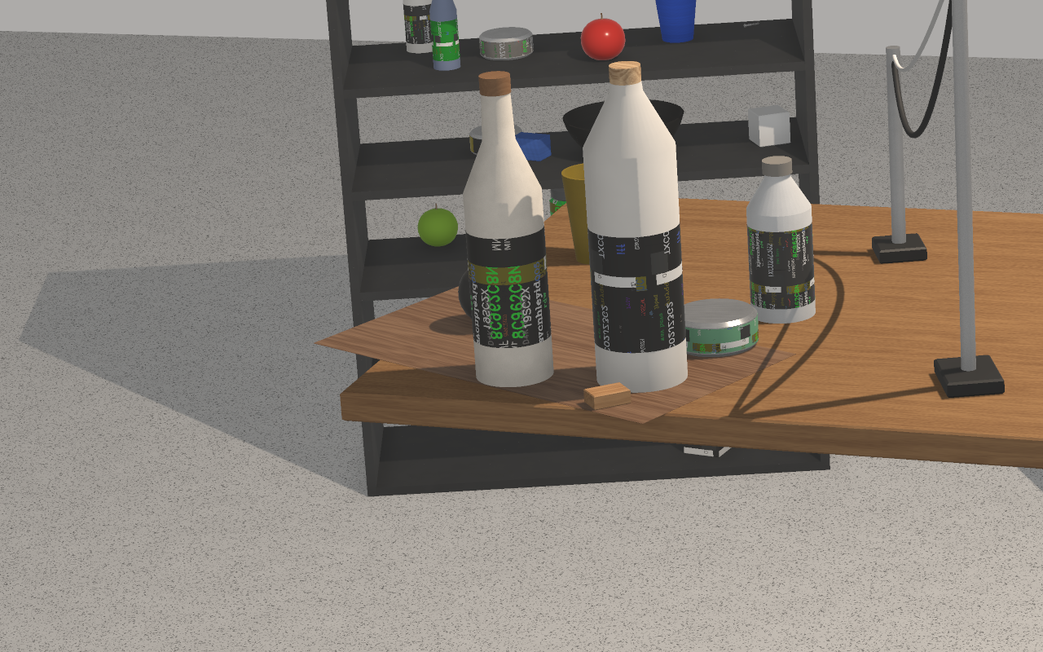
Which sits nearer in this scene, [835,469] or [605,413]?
[605,413]

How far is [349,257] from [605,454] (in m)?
0.553

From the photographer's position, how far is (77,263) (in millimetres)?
6911

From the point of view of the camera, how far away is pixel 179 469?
5.763 m

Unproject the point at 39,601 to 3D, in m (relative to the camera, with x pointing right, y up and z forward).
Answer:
(-0.728, -0.417, 5.256)

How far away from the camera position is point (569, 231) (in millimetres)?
3836

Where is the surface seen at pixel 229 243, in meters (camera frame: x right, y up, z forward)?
(-0.586, 0.166, 6.976)

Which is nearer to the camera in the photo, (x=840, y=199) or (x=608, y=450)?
(x=608, y=450)

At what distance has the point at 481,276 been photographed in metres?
3.333

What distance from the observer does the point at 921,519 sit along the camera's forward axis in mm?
5341

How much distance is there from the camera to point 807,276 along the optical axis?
348.5cm

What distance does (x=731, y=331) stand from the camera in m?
3.394

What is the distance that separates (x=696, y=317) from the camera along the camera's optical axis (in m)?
3.413

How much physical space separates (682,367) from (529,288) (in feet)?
0.544

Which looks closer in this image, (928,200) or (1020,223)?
(1020,223)

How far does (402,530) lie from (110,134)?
2633mm

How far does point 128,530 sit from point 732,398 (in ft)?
7.835
